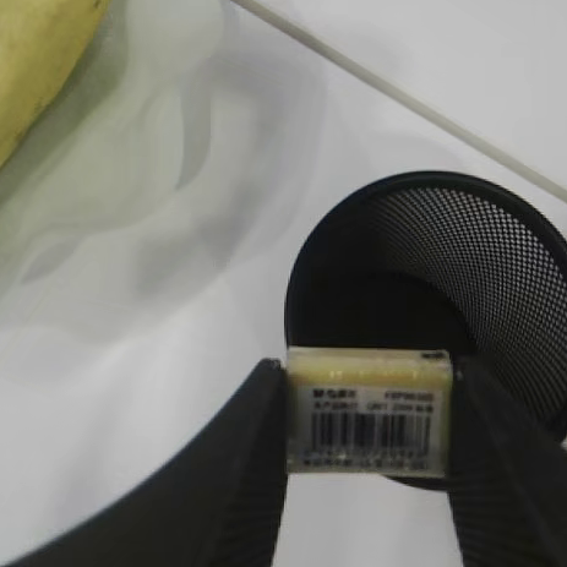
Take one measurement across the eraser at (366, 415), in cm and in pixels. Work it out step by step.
Actual span ≈ 2.3 cm
Endpoints: (365, 473), (369, 350)
Span in the image = √((369 − 365)² + (473 − 350)²) = 123 px
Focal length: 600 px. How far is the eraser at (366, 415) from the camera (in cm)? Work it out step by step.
Depth = focal length × actual span / span in the image = 600 × 2.3 / 123 = 11.2 cm
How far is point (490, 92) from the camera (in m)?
0.305
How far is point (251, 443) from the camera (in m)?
0.086
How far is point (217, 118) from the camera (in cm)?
28.1
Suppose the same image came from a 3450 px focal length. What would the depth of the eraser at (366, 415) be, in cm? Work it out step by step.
Depth = focal length × actual span / span in the image = 3450 × 2.3 / 123 = 64.5 cm
